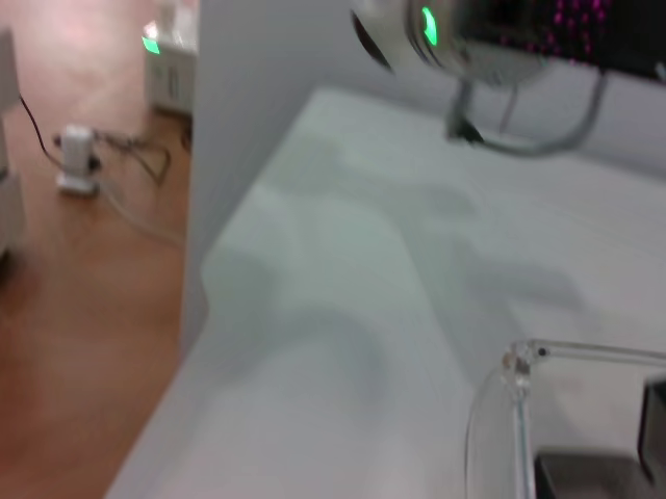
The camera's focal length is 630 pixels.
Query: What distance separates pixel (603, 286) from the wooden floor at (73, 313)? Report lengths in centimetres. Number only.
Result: 124.6
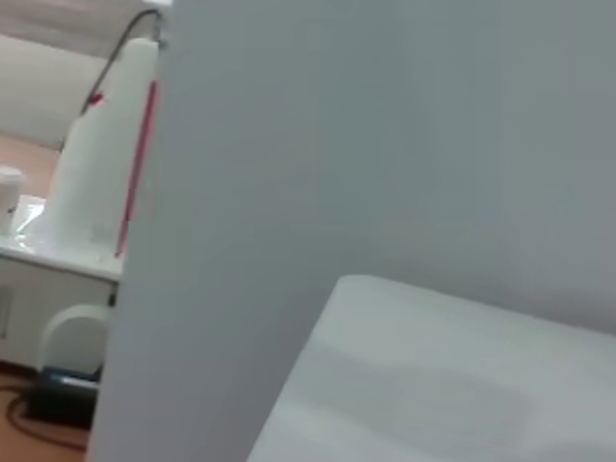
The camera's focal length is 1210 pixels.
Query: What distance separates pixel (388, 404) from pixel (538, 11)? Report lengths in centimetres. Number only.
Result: 31.8
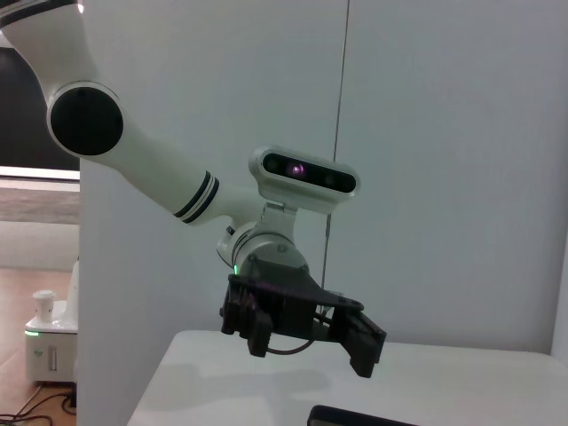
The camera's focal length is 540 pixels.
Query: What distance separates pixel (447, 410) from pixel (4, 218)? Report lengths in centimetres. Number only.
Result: 532.8
